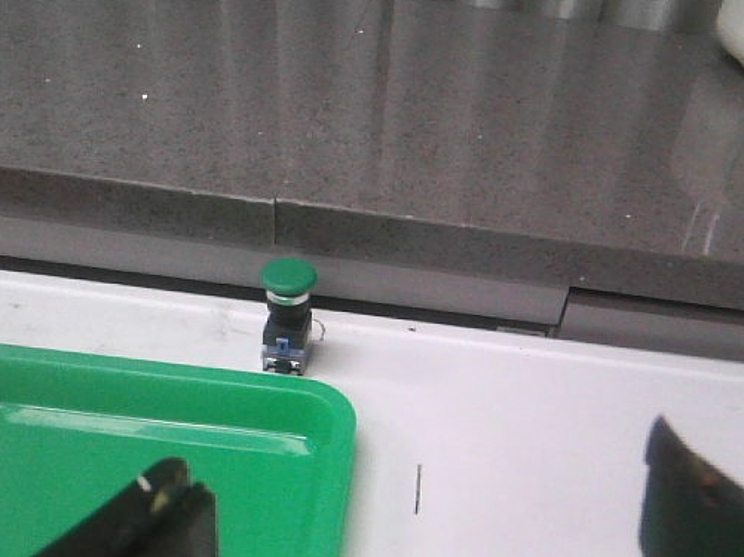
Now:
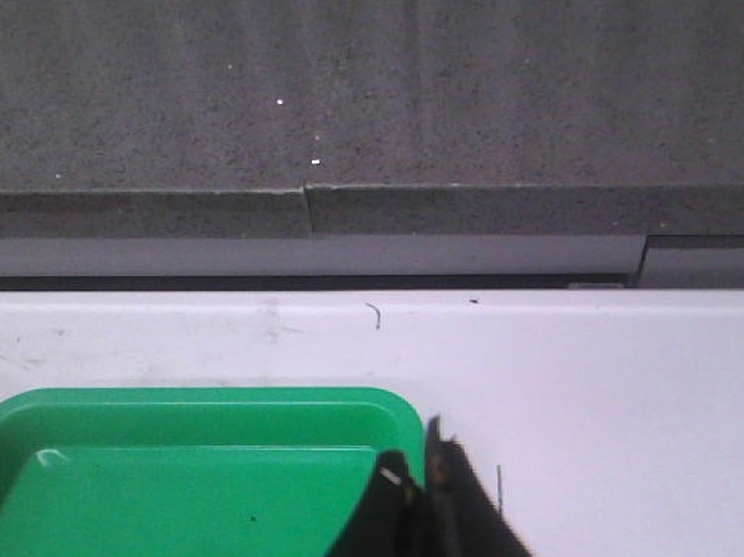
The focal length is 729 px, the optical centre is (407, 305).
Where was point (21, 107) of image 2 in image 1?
[16, 101]
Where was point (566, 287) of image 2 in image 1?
[495, 329]
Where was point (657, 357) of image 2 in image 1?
[567, 393]
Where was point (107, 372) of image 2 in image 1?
[57, 344]
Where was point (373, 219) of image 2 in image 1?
[332, 238]
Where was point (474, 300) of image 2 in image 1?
[412, 329]
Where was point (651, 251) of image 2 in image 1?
[570, 306]
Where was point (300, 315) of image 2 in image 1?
[250, 320]
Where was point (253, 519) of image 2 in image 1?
hidden
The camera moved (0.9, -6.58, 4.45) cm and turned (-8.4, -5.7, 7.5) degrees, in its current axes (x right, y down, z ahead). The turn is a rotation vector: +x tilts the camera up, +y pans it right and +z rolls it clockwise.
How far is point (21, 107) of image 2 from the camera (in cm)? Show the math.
Same point in image 1: (16, 101)
Lens distortion: small
Without the rotation = (16, 101) rotated by (8.4, 5.7, -7.5) degrees = (59, 43)
Disparity in y = 43 - 107 = -64 px
Pixels from centre = 43 - 305 = -262 px
Depth = (focal length * move down - pixels from centre * move ahead) / disparity = (729 * (-6.58) - (-262) * 4.45) / (-64) = (-4796.82 - (-1165.9)) / (-64) = -3630.92 / (-64) = 56.7 cm
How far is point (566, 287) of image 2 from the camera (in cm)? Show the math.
Same point in image 1: (495, 329)
Lens distortion: small
Without the rotation = (495, 329) rotated by (8.4, 5.7, -7.5) degrees = (566, 205)
Disparity in y = 205 - 287 = -82 px
Pixels from centre = 205 - 305 = -100 px
Depth = (focal length * move down - pixels from centre * move ahead) / disparity = (729 * (-6.58) - (-100) * 4.45) / (-82) = (-4796.82 - (-445)) / (-82) = -4351.82 / (-82) = 53.1 cm
